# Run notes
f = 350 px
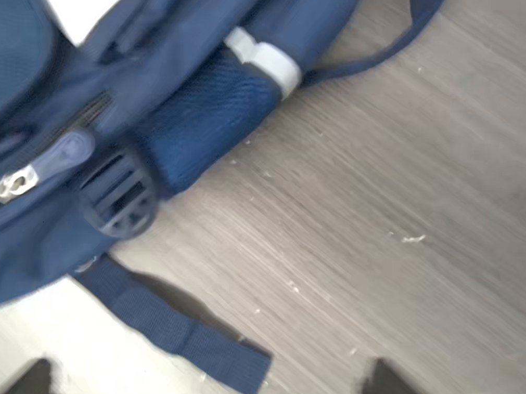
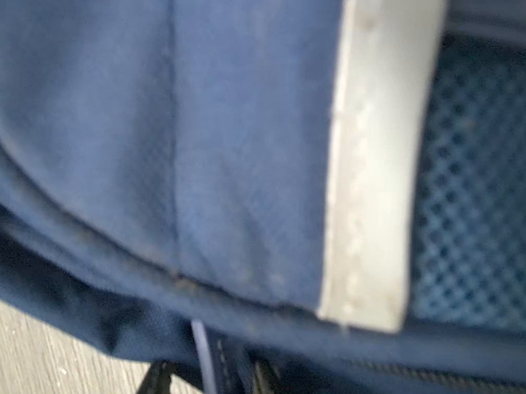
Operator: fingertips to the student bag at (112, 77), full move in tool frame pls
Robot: Left by 1.4 centimeters, up by 7.6 centimeters and back by 0.9 centimeters.
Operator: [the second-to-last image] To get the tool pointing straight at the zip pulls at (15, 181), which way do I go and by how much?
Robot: Left by 8.0 centimeters and up by 1.9 centimeters.
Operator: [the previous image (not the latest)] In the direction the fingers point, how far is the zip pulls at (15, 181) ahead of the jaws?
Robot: 6.8 centimeters.
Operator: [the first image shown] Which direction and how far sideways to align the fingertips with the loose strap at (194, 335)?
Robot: Left by 1.0 centimeters.
